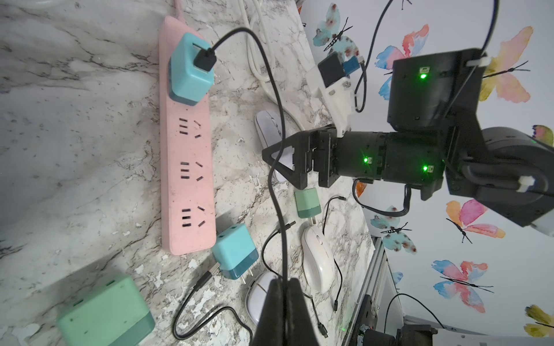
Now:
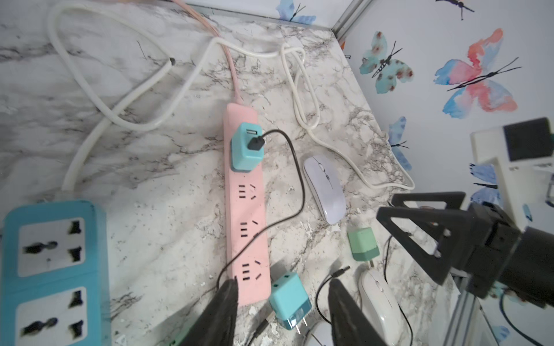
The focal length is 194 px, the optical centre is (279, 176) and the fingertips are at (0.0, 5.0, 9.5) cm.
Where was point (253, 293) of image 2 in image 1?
[195, 241]
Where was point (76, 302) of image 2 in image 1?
out of view
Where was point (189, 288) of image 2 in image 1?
[105, 238]
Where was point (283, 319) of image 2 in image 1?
[229, 269]
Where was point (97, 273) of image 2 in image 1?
out of view
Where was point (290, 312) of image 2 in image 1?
[236, 262]
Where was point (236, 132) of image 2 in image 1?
[177, 46]
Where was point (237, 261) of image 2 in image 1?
[176, 205]
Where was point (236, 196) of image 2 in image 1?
[175, 130]
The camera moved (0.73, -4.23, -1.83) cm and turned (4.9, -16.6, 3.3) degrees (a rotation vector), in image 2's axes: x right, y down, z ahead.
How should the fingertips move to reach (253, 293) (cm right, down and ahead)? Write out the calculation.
Match in image 1: (195, 241)
Lens distortion: small, but non-square pixels can throw off triangulation
Estimated depth ≈ 21.1 cm
Right of the camera ≈ -2.9 cm
Down from the camera ≈ 11.9 cm
Offset = (right, down, depth) − fingertips = (-2.9, 11.9, 21.1) − (0.0, 5.0, 9.5) = (-2.9, 6.9, 11.6) cm
If I closed now, would that point be between the fingertips? no
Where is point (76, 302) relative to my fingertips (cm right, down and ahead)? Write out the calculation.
Match in image 1: out of view, so can't triangulate
Estimated depth ≈ 14.2 cm
Right of the camera ≈ -15.0 cm
Down from the camera ≈ 8.7 cm
Offset = (right, down, depth) − fingertips = (-15.0, 8.7, 14.2) − (0.0, 5.0, 9.5) = (-15.0, 3.7, 4.7) cm
If I closed now, would that point be between the fingertips? no
